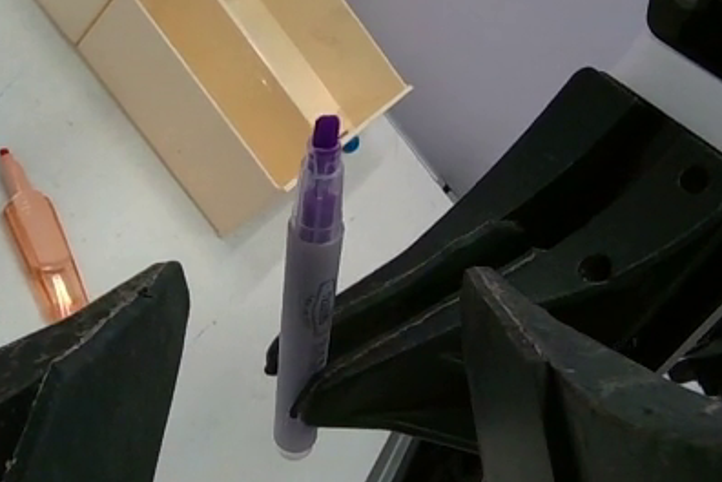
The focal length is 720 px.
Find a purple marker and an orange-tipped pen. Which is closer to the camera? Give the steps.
Purple marker: pixel (316, 221), depth: about 13.4 cm
Orange-tipped pen: pixel (33, 220), depth: about 40.0 cm
Compare the depths: 13.4 < 40.0
Closer to the camera: purple marker
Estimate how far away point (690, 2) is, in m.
0.195
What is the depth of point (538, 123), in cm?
20.5
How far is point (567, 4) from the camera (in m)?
0.669
